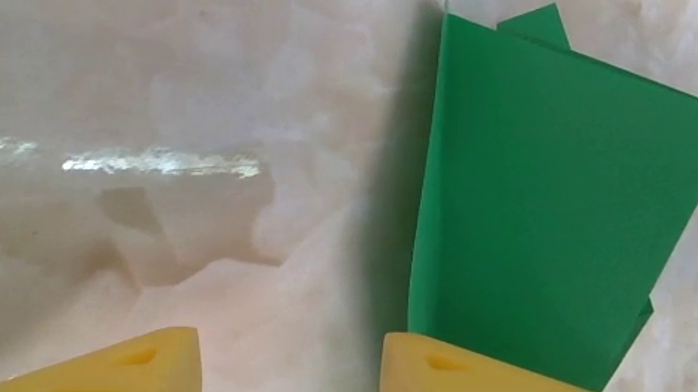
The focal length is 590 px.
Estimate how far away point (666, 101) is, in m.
0.14
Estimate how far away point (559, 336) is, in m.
0.15
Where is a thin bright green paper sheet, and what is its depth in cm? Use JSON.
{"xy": [571, 165], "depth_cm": 14.7}
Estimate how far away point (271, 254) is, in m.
0.13
